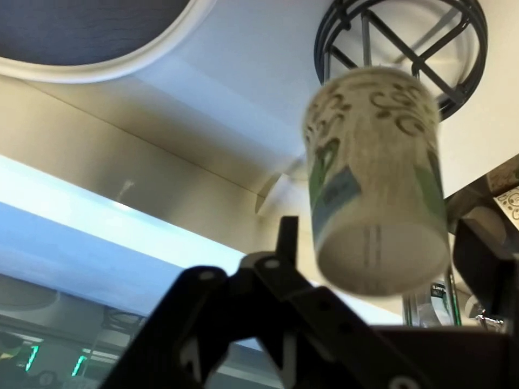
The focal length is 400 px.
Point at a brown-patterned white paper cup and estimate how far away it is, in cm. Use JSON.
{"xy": [371, 122], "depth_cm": 20.1}
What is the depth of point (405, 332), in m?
0.095
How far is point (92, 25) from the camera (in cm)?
37.3
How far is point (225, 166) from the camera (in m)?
0.540
